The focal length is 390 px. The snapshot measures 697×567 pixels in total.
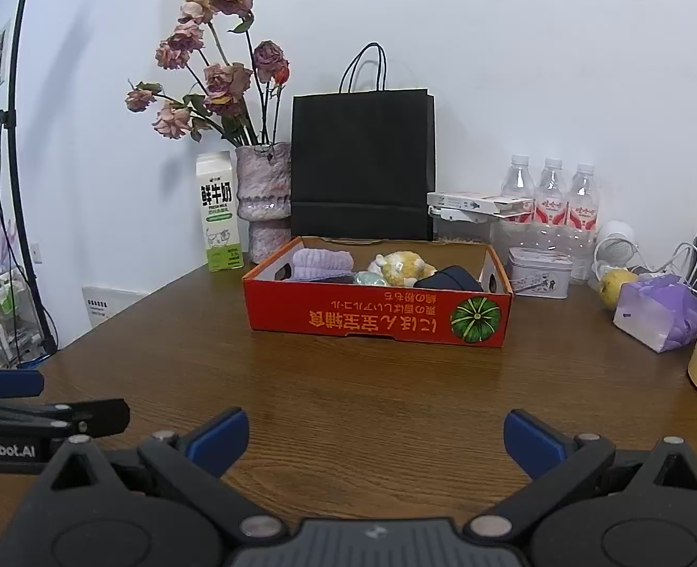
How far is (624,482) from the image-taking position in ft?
0.214

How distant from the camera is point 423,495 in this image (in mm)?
247

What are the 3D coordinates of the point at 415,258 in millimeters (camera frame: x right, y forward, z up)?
(89, 512, 34)

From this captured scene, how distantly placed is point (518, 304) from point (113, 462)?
1.901 ft

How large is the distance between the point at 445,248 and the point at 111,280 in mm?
1080

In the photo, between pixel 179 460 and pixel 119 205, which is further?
pixel 119 205

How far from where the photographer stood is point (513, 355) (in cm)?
42.2

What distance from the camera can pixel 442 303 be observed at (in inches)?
16.96

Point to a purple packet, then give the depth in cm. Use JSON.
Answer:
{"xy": [658, 313], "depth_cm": 39.6}

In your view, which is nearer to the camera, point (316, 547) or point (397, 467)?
point (316, 547)

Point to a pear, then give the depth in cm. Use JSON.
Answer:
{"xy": [614, 284], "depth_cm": 49.7}

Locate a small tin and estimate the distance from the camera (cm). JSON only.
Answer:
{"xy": [539, 265], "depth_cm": 56.8}

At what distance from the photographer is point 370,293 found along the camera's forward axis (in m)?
0.446

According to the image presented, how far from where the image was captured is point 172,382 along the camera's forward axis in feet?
1.290

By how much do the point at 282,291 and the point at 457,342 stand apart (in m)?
0.218

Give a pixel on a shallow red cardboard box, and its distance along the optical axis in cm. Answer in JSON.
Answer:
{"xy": [376, 320], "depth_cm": 45.9}

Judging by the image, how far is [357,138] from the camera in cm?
63.5

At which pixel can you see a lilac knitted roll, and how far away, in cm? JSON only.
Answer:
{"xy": [321, 261], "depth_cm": 56.5}

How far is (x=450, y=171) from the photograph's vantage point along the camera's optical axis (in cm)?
70.2

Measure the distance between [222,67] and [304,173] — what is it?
0.247 meters

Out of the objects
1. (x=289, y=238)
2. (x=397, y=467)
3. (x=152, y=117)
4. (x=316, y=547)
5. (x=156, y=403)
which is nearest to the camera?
(x=316, y=547)

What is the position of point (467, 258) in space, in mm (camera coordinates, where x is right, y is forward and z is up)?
(196, 628, 44)
